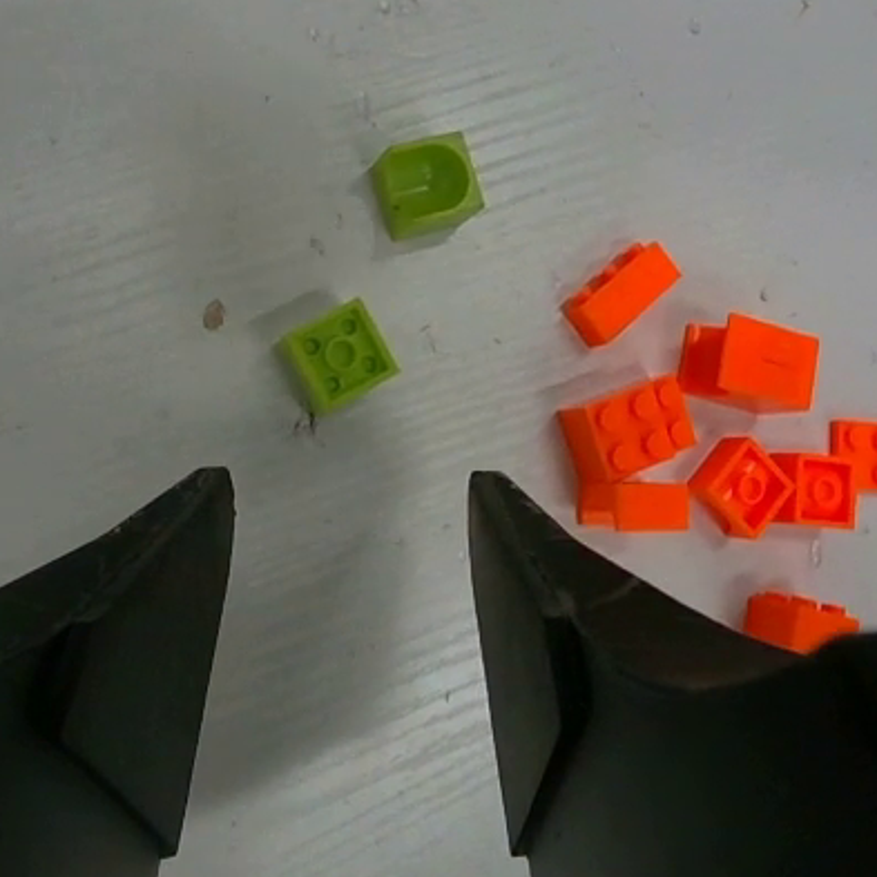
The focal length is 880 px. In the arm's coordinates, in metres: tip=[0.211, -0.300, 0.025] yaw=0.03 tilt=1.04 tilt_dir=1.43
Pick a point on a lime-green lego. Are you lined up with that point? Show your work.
Lime-green lego: at (338, 353)
Where the gripper would land if lowered straight down: (337, 490)
Gap right in the picture ≈ -0.002 m
Gap up in the picture ≈ 0.025 m
Picture right, in the arm's axes = (cos(yaw), sin(yaw)) = (cos(0.03), sin(0.03)) = (1.000, 0.030)
Picture up, in the arm's axes = (-sin(yaw), cos(yaw)) = (-0.030, 1.000)
Move = gap right × picture right + gap up × picture up = -0.002 × (1.000, 0.030) + 0.025 × (-0.030, 1.000) = (-0.003, 0.025) m
Goal = tip + move = (0.211, -0.300) + (-0.003, 0.025) = (0.208, -0.275) m
Distance to move = √((-0.003)² + 0.025²) = 0.025 m
Lined up (within 0.02 m)? 0.025 ≥ 0.02, so no
